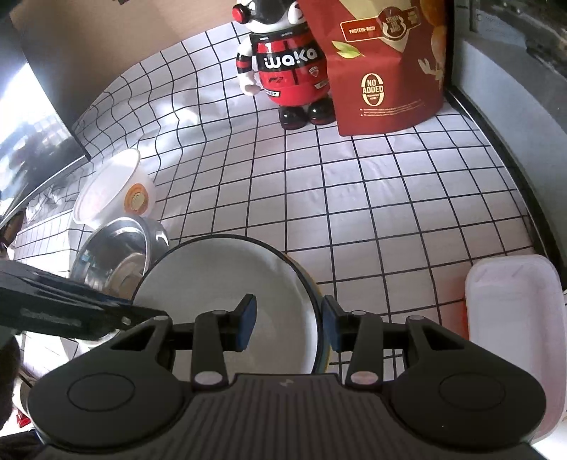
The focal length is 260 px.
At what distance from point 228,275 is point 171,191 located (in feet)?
0.928

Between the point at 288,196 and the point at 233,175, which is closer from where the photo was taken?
the point at 288,196

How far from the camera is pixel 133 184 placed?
1.043 ft

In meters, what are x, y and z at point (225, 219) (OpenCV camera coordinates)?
(-0.078, -0.026, 0.331)

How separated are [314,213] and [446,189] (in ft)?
0.535

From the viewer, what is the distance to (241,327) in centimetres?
9.8

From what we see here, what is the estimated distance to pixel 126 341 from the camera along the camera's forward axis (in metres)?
0.068

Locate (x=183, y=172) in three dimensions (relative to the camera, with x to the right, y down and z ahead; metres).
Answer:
(-0.172, -0.112, 0.407)

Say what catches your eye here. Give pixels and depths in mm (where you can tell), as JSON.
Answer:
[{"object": "white bowl", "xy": [109, 187], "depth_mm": 363}, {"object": "desk", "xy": [354, 198], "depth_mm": 294}, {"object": "white tray", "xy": [513, 318]}]

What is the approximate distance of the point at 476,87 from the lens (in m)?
0.248

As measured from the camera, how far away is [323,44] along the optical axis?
232 millimetres

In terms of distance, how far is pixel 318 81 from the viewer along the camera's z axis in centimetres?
30.2

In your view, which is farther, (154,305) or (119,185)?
(119,185)

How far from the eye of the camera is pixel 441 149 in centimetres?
29.5

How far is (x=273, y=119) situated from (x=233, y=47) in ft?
0.521

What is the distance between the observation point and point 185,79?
40.1 cm

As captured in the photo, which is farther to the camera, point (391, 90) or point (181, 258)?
point (391, 90)

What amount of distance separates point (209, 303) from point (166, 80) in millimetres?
456
